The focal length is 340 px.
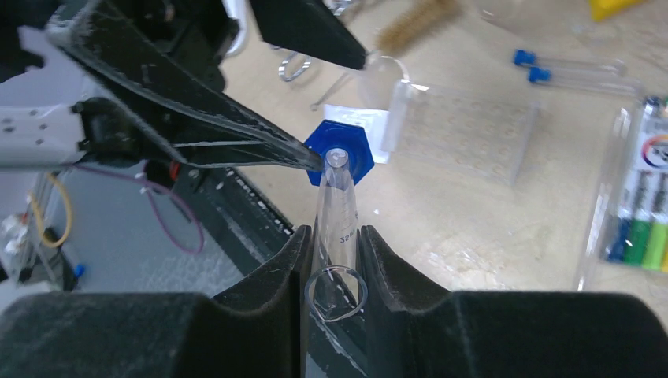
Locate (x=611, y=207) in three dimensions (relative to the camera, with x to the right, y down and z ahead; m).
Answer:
(0.234, 0.011, 0.292)

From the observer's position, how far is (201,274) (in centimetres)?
56.2

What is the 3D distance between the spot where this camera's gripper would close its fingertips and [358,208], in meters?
0.270

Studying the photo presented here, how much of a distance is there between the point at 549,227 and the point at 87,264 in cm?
88.2

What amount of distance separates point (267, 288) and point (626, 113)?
1.125 ft

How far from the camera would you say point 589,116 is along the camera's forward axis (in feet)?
0.976

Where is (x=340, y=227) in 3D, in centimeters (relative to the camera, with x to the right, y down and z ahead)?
(0.0, 1.3, 13.3)

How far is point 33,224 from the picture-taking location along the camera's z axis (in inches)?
34.55

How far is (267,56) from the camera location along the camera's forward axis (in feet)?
1.518

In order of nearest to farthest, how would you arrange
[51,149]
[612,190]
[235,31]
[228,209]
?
[235,31], [612,190], [51,149], [228,209]

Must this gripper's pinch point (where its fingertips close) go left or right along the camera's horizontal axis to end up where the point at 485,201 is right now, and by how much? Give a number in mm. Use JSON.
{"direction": "right", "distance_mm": 149}

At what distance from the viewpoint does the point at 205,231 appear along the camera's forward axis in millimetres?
547

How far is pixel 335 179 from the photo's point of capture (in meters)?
0.184

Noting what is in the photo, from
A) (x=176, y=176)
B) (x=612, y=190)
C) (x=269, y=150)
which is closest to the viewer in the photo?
(x=269, y=150)

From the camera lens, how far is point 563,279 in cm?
31.9

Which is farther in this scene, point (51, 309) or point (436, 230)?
point (436, 230)

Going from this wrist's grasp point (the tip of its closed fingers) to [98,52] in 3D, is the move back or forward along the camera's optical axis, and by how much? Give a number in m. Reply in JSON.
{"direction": "back", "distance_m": 0.032}

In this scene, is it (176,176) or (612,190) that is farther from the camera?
(176,176)

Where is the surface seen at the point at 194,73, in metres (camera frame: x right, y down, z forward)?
(-0.080, -0.067, 0.187)

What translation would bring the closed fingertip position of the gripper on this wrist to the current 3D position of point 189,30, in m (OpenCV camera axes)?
(-0.076, -0.100, 0.025)

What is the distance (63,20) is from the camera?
0.363 feet

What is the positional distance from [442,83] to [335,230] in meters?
0.281

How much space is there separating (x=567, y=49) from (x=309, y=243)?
316 millimetres

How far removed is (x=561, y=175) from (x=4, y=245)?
1366 millimetres

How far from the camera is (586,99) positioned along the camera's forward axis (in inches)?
11.72

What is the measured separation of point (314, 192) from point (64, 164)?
31.2 centimetres

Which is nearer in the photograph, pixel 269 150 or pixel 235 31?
pixel 269 150
